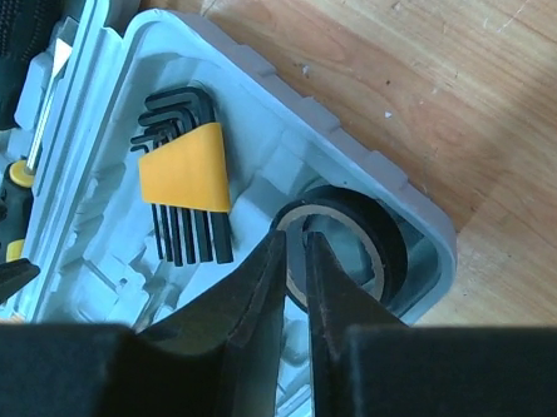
**Question:** Taking depth into account, what's the distance between point (286, 93) and point (129, 38)? Report lengths in cm.
**Answer:** 5 cm

**Question:** Is point (85, 292) more remote from the camera than point (541, 46)?
**Answer:** yes

**Question:** If you measured straight from point (318, 140) to point (541, 46) with a ruler, what would you get? Report lengths in cm.
**Answer:** 6 cm

**Question:** Of point (318, 140) and point (264, 337), which is a longer way from the camera?
**Answer:** point (318, 140)

**Question:** Does point (129, 38) fall at a range of less than 6.1 cm from the camera?
**Answer:** no

